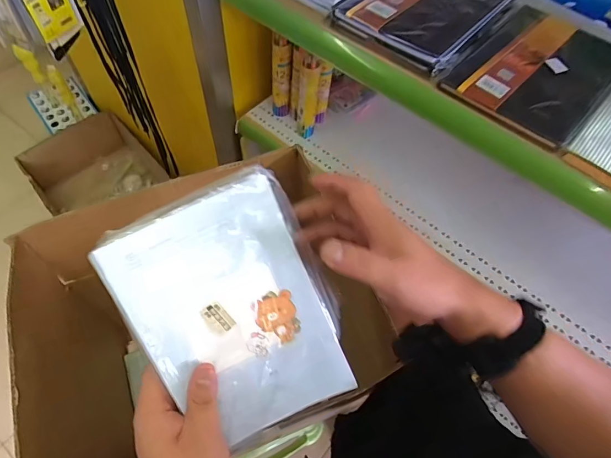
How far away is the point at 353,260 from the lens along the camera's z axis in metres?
0.265

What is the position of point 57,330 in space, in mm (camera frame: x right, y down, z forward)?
(-323, 132, 489)

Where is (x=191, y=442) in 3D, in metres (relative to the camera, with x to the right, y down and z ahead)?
(-0.078, 0.145, 0.256)

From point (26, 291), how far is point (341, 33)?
507mm

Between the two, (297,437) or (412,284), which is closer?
(412,284)

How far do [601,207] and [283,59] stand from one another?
0.544 metres

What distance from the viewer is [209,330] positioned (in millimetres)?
277

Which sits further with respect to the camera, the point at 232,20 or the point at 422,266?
the point at 232,20

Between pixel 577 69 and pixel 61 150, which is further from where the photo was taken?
pixel 61 150

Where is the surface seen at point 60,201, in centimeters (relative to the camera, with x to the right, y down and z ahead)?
(-79.3, -8.7, 124.0)

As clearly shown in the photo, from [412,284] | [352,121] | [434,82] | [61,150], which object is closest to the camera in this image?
[412,284]

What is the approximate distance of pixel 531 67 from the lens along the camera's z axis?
0.494 metres

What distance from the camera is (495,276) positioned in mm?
682

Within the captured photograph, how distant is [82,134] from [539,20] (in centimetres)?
118.8

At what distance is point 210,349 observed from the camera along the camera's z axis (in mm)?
279

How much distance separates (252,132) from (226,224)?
1.893 feet

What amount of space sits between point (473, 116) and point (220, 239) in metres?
0.333

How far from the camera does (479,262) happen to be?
2.271 ft

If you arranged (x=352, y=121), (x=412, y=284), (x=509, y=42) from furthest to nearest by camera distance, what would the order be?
(x=352, y=121)
(x=509, y=42)
(x=412, y=284)

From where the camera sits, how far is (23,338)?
1.395 ft

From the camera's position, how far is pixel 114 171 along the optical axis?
1.289 m

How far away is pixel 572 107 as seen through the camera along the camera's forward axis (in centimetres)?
46.9

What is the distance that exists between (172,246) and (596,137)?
502mm
